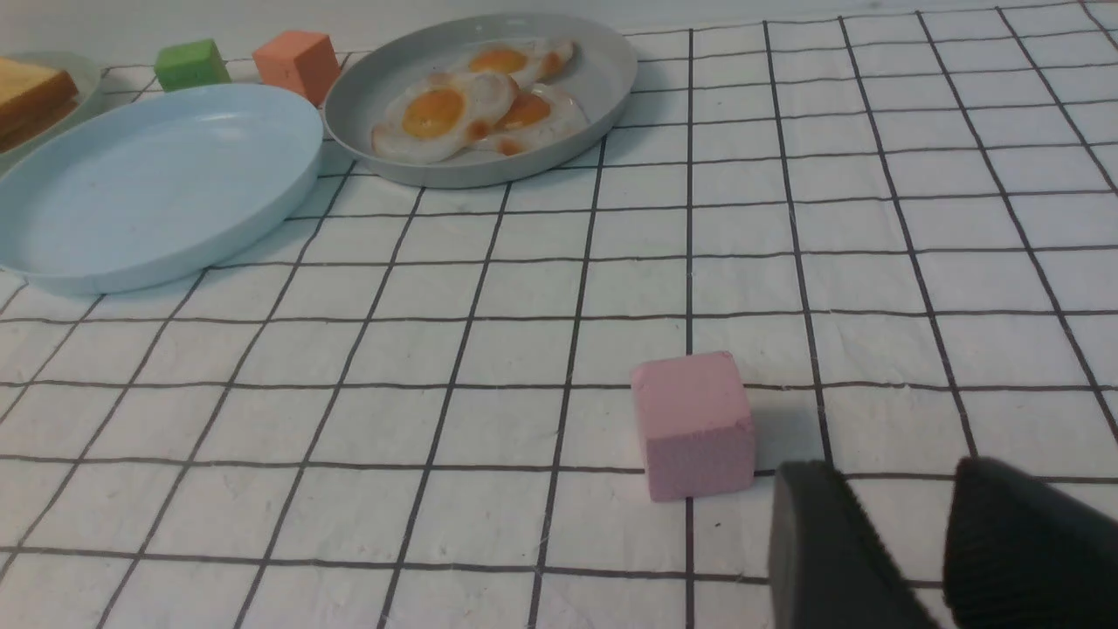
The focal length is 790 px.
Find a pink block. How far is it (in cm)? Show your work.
Location: (694, 425)
Edge pixels: (685, 356), (705, 496)
Apparent size = √((705 - 685)² + (496 - 356)²) = 141 px
Physical size ≈ 4.7 cm
Depth = focal length · physical size / apparent size = 790 · 4.7 / 141 = 26.3 cm
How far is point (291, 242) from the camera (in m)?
0.405
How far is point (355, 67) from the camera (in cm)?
49.6
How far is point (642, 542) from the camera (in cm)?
25.8
